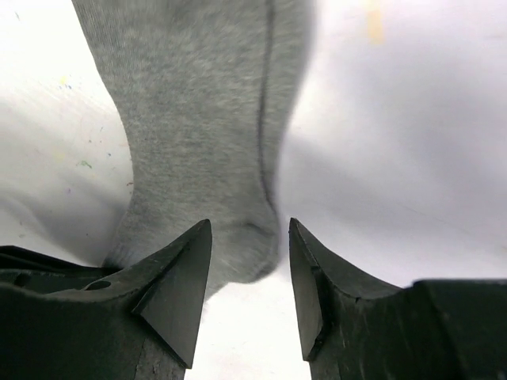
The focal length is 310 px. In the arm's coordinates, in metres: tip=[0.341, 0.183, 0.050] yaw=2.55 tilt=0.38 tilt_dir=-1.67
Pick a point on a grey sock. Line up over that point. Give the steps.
Grey sock: pixel (180, 62)
Where the gripper would land: (263, 188)
Offset right in the picture ≈ -0.040 m
Offset up in the picture ≈ 0.068 m
Picture right, in the arm's axes = (cos(yaw), sin(yaw)) = (cos(2.55), sin(2.55)) = (-0.830, 0.558)
Picture up, in the arm's axes = (-sin(yaw), cos(yaw)) = (-0.558, -0.830)
Move = offset right × picture right + offset up × picture up = -0.040 × (-0.830, 0.558) + 0.068 × (-0.558, -0.830) = (-0.005, -0.079) m
Target = tip + move = (0.341, 0.183) + (-0.005, -0.079) = (0.336, 0.104) m
Distance to move = √((-0.005)² + (-0.079)²) = 0.079 m
Lined up before the move (within 0.02 m)? 0.079 ≥ 0.02, so no
